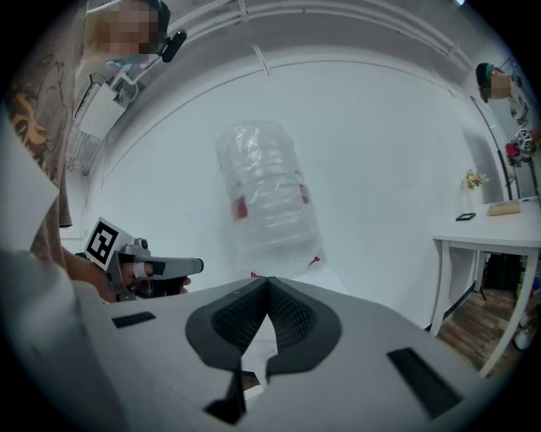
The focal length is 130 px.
Q1. Say which is more distant from the camera: the surface at (272, 184) or the surface at (332, 116).
A1. surface at (332, 116)

Q2. which one is more distant the surface at (306, 292) or the surface at (262, 143)
A2. surface at (262, 143)

Q3. Find the depth of the surface at (330, 170). [centimeters]
A3. 55.1

Q4. The surface at (235, 139) is less than 70 centimetres from camera, true?
A4. Yep

Q5. From the camera, how far is the surface at (226, 240) (centimeters)?
A5. 60.9

Q6. Distance from the surface at (226, 240) to the surface at (262, 143) (centimeters)?
A6. 47.6

